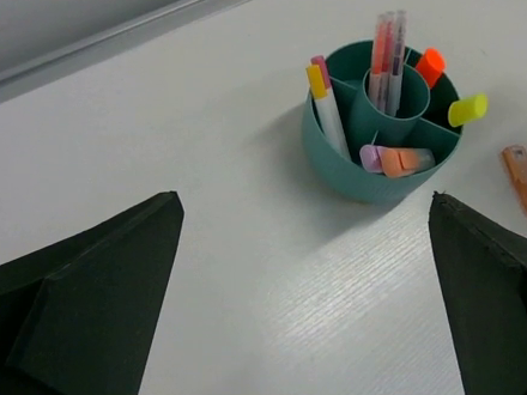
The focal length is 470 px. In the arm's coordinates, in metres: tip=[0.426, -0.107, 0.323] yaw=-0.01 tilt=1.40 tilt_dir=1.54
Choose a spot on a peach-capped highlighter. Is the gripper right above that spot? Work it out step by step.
Peach-capped highlighter: at (398, 162)
Going straight down, the gripper lands at: (267, 341)
Error right in the picture ≈ 0.092 m
Error up in the picture ≈ 0.114 m
Picture right, in the arm's axes = (cos(yaw), sin(yaw)) = (cos(-0.01), sin(-0.01)) = (1.000, -0.010)
Picture up, in the arm's axes = (-sin(yaw), cos(yaw)) = (0.010, 1.000)
Move = error right × picture right + error up × picture up = 0.092 × (1.000, -0.010) + 0.114 × (0.010, 1.000) = (0.093, 0.113) m
New position = tip + move = (0.426, -0.107) + (0.093, 0.113) = (0.519, 0.006) m
Length of the move = √(0.093² + 0.113²) = 0.146 m
Lined up (within 0.02 m)? 0.146 ≥ 0.02, so no
